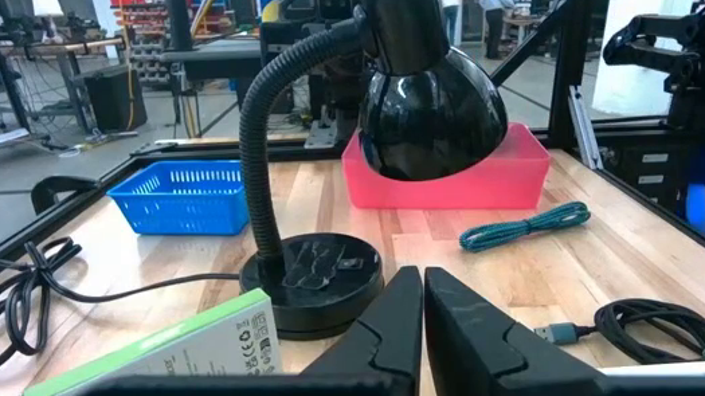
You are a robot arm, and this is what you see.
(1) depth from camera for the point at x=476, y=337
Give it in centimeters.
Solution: 6.7 centimeters
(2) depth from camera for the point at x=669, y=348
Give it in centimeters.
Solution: 32.5 centimeters
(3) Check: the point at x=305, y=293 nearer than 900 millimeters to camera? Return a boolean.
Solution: true
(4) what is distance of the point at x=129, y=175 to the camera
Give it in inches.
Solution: 31.4 inches
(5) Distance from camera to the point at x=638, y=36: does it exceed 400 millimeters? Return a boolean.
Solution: true
